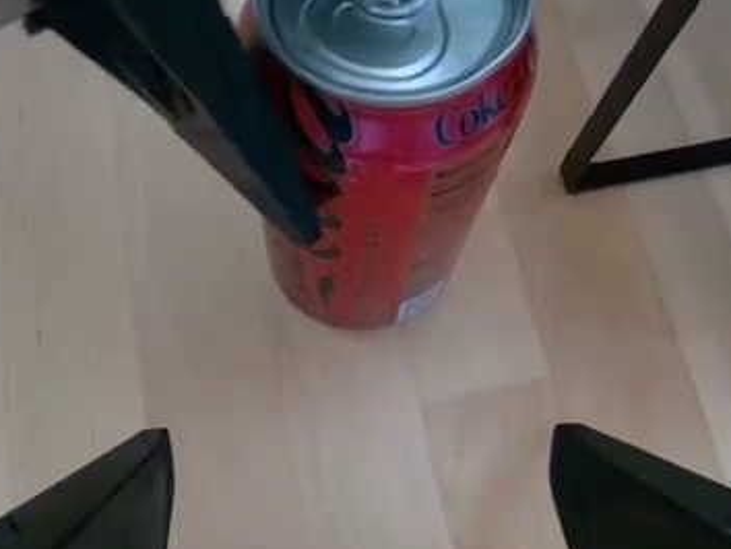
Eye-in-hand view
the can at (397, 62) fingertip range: 7.6 centimetres.
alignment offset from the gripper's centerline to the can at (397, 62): Right 0.9 centimetres / up 6.3 centimetres.
